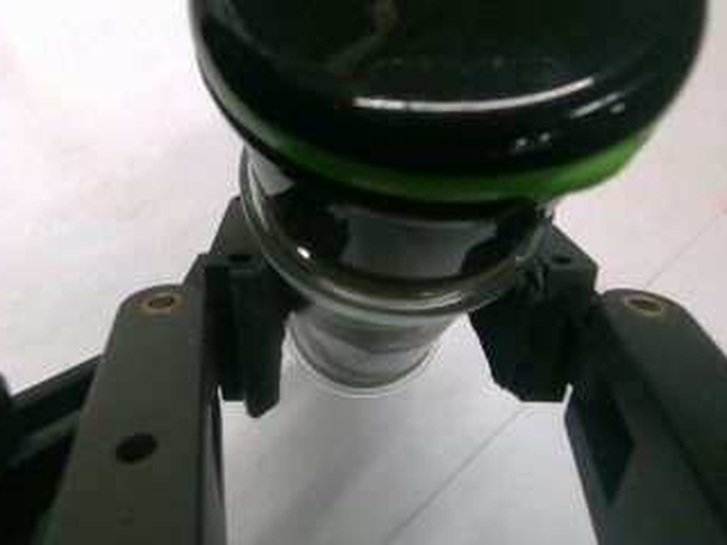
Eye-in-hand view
How much further away from here is the spot at pixel (700, 248) than the spot at pixel (62, 400) (cm)? Leave out the unit.
13.4
How much further away from here is the spot at pixel (673, 232) than the spot at pixel (264, 298) (cm)? Leave out the unit.
12.5
How much further away from here is the spot at pixel (178, 87) than the spot at pixel (1, 196) (cm)? Leave out the unit.
2.8
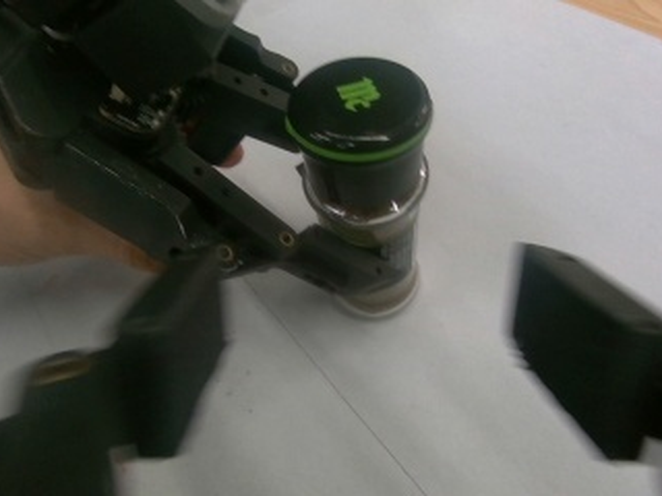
How much further away from here is the spot at pixel (276, 342) than the spot at pixel (116, 174) (cm)? Leave out the unit.
9.1
How much further away from here is the spot at pixel (356, 286) than the spot at pixel (410, 137) (cm)? Leave out the unit.
3.8
